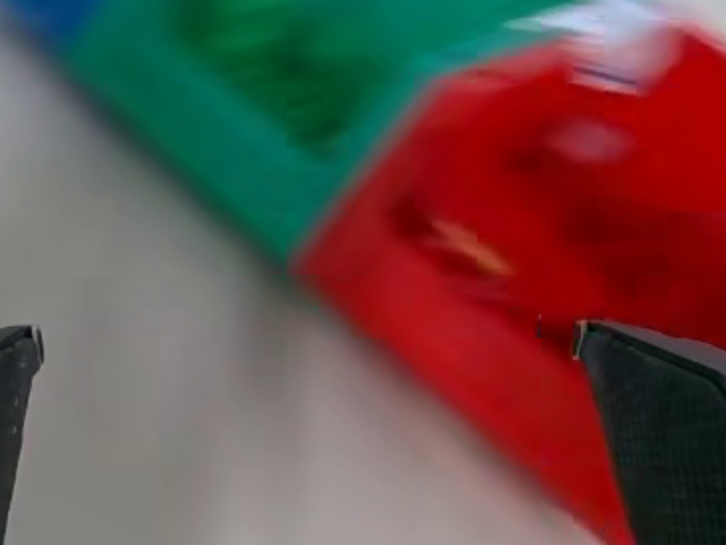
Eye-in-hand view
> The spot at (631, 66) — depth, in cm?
Roughly 30.0 cm from the viewpoint.
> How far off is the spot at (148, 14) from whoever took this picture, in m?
Roughly 0.272 m.
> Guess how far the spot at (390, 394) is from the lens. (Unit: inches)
About 9.2 in from the camera.
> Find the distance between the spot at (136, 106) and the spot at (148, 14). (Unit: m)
Looks like 0.036 m.
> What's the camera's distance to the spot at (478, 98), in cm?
Looks like 23.2 cm.
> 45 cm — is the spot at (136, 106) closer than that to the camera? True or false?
true
